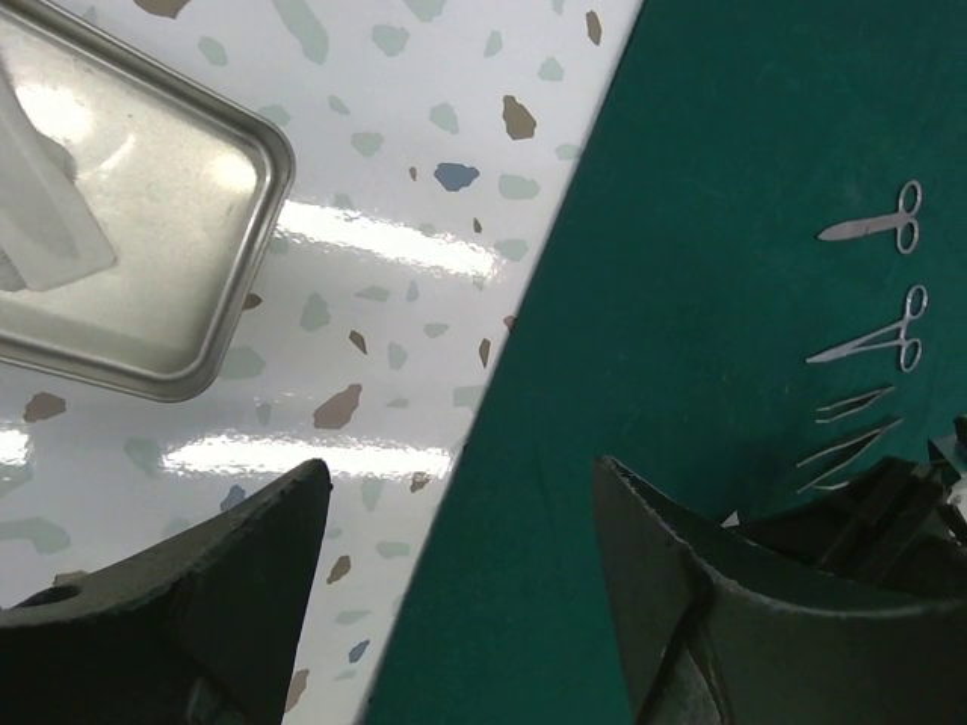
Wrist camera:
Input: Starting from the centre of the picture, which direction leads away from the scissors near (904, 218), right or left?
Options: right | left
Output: left
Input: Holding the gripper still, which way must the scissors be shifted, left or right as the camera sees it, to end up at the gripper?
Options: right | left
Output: left
